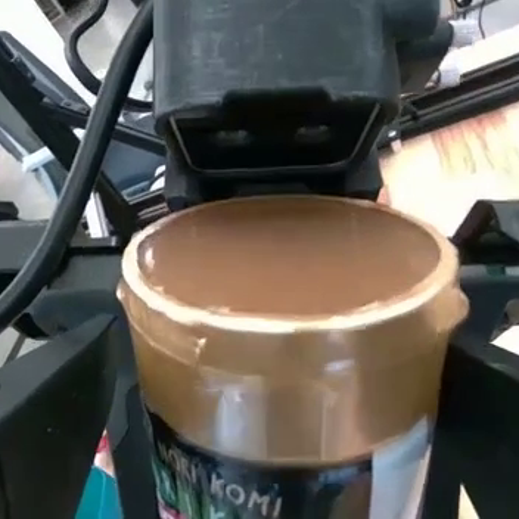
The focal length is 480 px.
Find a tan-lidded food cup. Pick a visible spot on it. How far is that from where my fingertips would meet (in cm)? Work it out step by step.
Where the fingertips would meet: at (270, 336), depth: about 10.9 cm
Tan-lidded food cup: at (294, 302), depth: about 7.2 cm
Forward = object depth - fingertip depth = 7.2 - 10.9 = -3.7 cm
Right of the fingertips: about 0.0 cm
Down from the fingertips: about -1.1 cm
Total distance = sqrt(forward^2 + right^2 + down^2) = sqrt((-3.7)^2 + 0.0^2 + (-1.1)^2) = 3.9 cm
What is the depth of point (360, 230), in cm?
9.4
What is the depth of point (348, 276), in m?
0.078
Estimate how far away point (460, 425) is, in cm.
8.6
